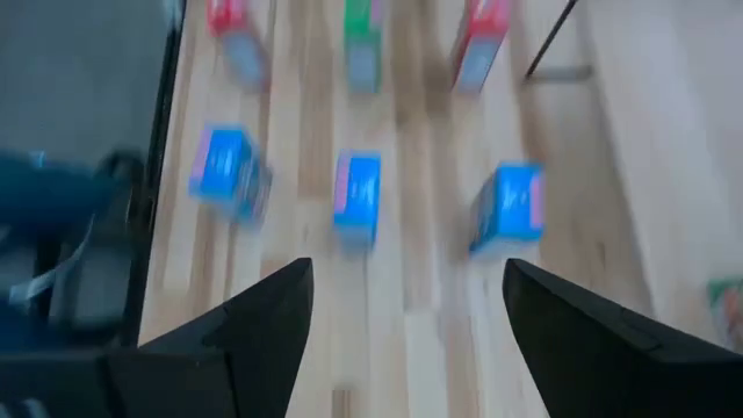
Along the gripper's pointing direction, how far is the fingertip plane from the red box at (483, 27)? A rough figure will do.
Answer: 15 in.
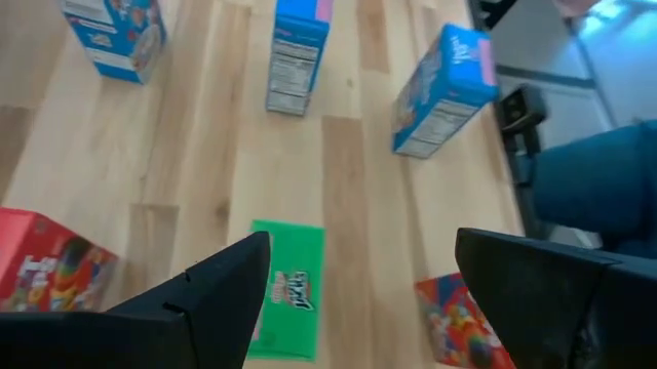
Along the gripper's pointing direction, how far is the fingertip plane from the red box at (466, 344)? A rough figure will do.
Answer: 4 in.
